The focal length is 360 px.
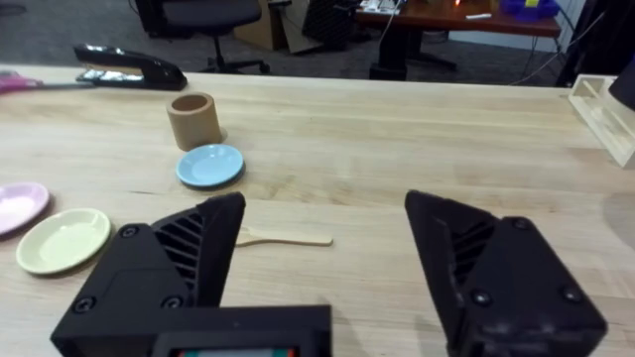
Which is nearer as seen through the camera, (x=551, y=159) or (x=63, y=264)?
(x=63, y=264)

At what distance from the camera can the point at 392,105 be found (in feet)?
1.885

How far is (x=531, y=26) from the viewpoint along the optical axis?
1.201m

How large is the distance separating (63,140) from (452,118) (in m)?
0.552

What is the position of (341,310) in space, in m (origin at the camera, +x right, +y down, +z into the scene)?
(0.017, 0.117, 0.308)

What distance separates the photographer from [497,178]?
0.441 meters

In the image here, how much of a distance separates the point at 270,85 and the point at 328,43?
2.539 meters

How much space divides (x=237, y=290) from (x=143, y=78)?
1.472ft

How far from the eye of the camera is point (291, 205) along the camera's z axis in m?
0.402

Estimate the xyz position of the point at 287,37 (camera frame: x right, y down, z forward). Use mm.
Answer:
(-275, -1084, 2882)

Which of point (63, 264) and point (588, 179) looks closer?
point (63, 264)

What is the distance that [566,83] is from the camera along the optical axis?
2279 millimetres

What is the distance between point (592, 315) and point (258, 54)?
3.050 m

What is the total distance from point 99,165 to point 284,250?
27.6cm

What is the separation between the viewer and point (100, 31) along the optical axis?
3184 millimetres

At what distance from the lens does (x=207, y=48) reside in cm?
292.5

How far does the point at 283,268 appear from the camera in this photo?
13.38 inches

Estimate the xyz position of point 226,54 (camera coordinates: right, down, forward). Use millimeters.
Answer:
(-763, -959, 2909)

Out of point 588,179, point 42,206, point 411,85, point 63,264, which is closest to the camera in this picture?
point 63,264

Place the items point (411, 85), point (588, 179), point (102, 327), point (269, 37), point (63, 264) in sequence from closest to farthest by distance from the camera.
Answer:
point (102, 327), point (63, 264), point (588, 179), point (411, 85), point (269, 37)

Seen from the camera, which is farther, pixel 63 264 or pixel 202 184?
pixel 202 184

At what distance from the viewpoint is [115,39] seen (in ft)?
9.986

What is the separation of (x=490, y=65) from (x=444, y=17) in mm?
1739
